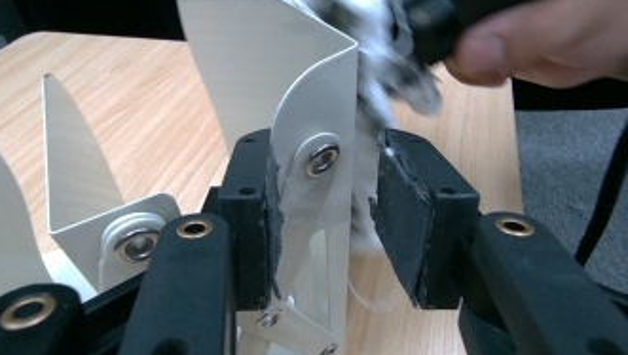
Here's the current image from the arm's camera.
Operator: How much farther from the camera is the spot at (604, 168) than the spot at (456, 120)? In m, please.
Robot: ~0.777 meters.
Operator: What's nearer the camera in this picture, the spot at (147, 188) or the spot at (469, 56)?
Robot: The spot at (469, 56).
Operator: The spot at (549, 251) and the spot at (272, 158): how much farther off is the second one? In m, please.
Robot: ~0.034 meters.
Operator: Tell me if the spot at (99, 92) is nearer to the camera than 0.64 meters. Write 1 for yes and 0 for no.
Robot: 1
